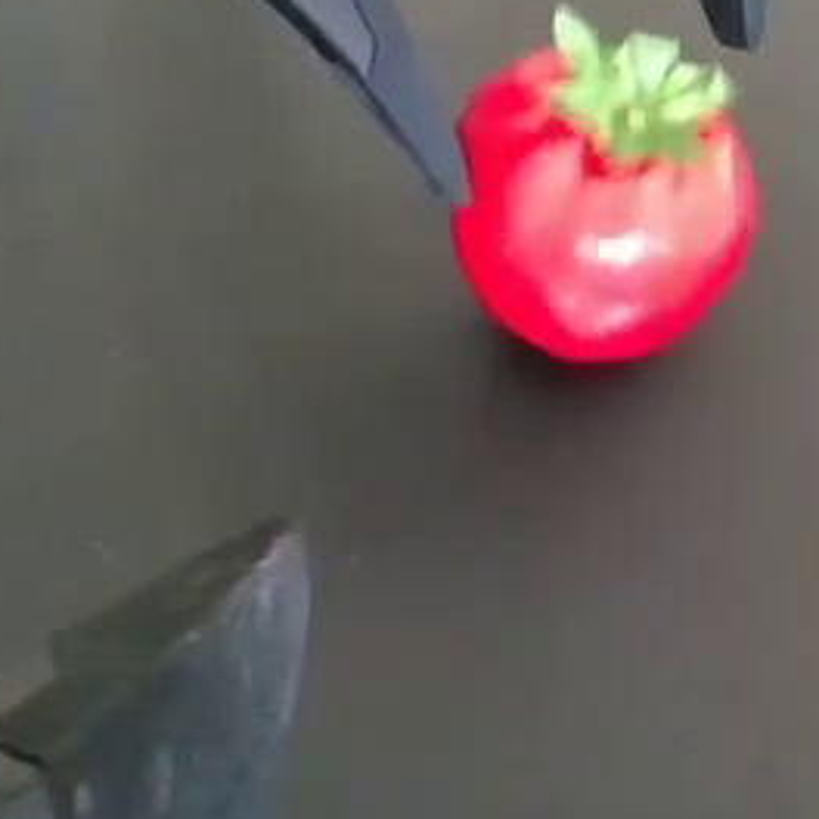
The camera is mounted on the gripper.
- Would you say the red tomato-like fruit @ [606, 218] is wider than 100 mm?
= No
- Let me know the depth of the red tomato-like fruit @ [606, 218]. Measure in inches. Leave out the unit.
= 8.3
